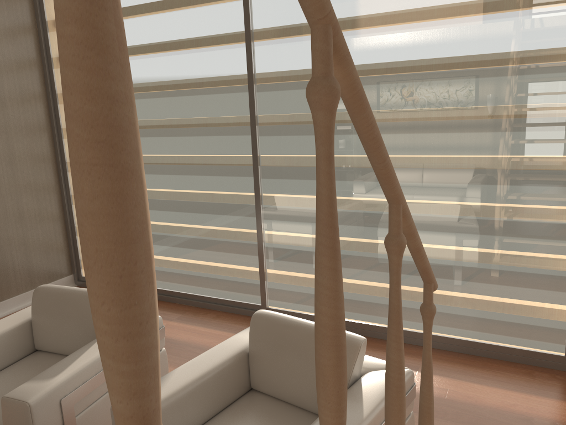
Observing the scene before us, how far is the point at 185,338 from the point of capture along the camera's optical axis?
3704 mm

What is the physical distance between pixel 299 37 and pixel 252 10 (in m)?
0.42

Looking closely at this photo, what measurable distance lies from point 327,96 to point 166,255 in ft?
12.7

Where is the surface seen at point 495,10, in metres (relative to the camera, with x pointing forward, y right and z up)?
(2.80, 1.21, 1.15)

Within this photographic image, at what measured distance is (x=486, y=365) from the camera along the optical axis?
314 cm

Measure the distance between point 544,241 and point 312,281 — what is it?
1596 mm

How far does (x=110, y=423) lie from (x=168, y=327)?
1.53m

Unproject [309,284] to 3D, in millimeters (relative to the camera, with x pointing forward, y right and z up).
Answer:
(3733, 204, -549)

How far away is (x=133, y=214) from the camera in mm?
354

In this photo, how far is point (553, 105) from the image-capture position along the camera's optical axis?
9.08 ft

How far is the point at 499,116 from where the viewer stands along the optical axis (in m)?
2.90

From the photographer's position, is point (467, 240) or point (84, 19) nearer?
point (84, 19)

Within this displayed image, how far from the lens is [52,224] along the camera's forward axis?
4.73m

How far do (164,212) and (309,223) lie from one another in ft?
4.57

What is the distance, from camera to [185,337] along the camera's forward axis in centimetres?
373

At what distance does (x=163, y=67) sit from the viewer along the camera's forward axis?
3.96 meters

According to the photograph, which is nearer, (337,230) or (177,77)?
(337,230)

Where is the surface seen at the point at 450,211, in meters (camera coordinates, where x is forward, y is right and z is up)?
(3.14, 1.08, 0.01)

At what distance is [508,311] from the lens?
3.11 meters

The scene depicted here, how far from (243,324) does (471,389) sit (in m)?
1.76

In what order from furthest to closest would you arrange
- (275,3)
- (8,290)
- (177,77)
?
(8,290), (177,77), (275,3)

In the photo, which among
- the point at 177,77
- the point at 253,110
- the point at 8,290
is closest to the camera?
the point at 253,110

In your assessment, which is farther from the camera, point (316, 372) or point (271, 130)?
point (271, 130)
